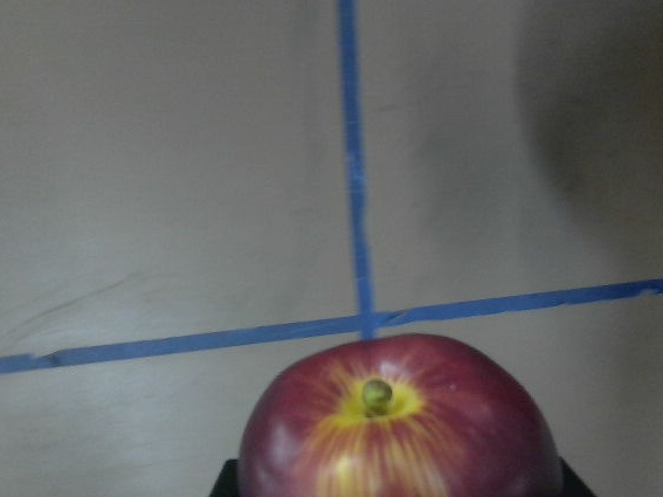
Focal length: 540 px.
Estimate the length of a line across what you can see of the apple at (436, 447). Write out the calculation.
Physical span: about 7.8 cm
Edges: (241, 447), (554, 447)
Span in the image = 554 - 241 = 313 px
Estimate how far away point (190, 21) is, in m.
0.274
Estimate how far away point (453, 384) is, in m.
0.132
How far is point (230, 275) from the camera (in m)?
0.306
